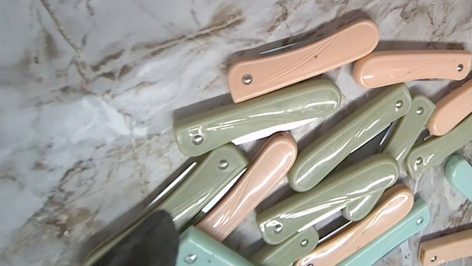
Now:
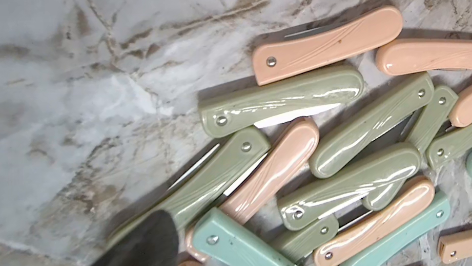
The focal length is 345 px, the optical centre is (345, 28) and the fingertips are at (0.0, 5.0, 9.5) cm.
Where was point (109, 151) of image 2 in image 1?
[82, 174]
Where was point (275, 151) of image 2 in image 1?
[253, 167]
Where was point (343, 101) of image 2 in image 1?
[320, 115]
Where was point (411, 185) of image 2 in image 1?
[390, 194]
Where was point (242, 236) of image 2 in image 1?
[220, 253]
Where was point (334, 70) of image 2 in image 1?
[311, 84]
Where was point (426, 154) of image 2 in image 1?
[405, 163]
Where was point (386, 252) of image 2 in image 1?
[367, 260]
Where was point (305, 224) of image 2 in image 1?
[284, 238]
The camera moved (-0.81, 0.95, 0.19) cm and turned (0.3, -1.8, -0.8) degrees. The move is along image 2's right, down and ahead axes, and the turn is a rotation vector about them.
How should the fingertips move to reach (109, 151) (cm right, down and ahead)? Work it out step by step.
In image 1: (82, 174)
Lens distortion: small, but non-square pixels can throw off triangulation
Depth ~ 18.3 cm
Right of the camera ~ -12.5 cm
Down from the camera ~ 6.1 cm
From the fingertips = (right, down, depth) - fingertips = (-12.5, 6.1, 18.3) - (0.0, 5.0, 9.5) = (-12.5, 1.1, 8.8) cm
Between the fingers? no
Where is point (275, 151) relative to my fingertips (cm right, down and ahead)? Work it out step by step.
In image 1: (253, 167)
Lens distortion: small, but non-square pixels can throw off triangulation
Depth ~ 20.8 cm
Right of the camera ~ -4.2 cm
Down from the camera ~ 6.9 cm
From the fingertips = (right, down, depth) - fingertips = (-4.2, 6.9, 20.8) - (0.0, 5.0, 9.5) = (-4.2, 1.9, 11.3) cm
Between the fingers? no
